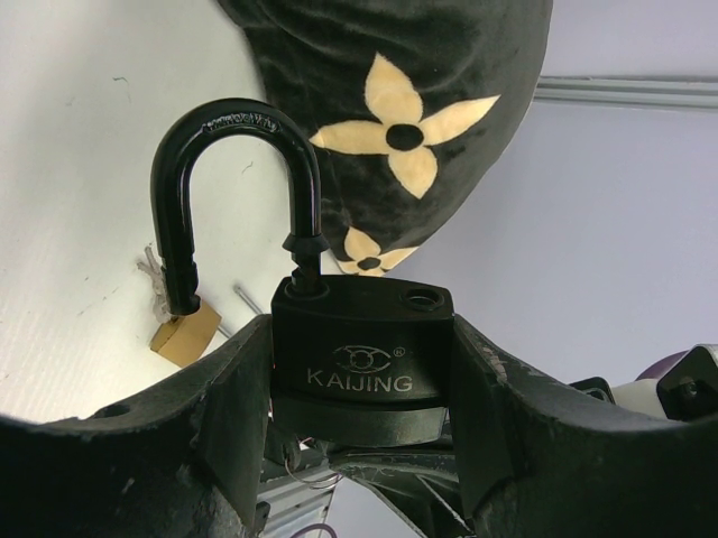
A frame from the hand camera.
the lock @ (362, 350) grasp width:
5 centimetres.
